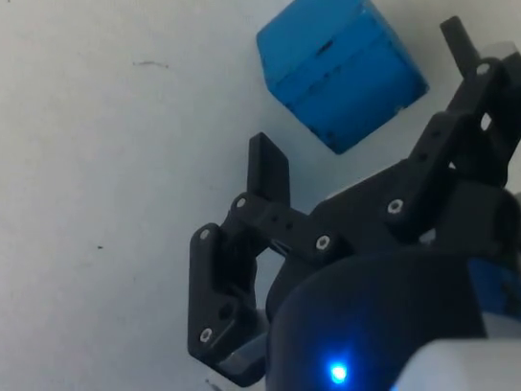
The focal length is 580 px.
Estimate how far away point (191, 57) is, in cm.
27.4
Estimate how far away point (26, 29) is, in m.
0.256
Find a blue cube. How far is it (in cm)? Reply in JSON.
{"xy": [337, 65], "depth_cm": 22.8}
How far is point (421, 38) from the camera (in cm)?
28.3
